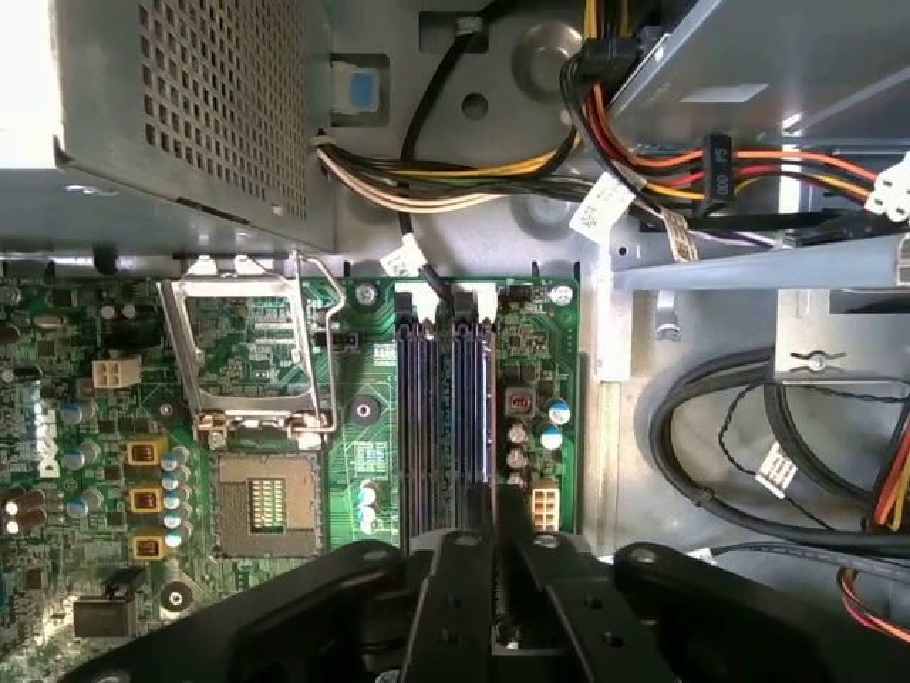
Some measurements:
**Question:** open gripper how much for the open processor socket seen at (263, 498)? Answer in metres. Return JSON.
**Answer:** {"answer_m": 0.038}

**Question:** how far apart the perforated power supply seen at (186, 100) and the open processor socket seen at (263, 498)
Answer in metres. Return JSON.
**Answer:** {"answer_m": 0.158}

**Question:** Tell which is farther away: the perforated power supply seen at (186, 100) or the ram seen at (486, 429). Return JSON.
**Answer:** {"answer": "ram"}

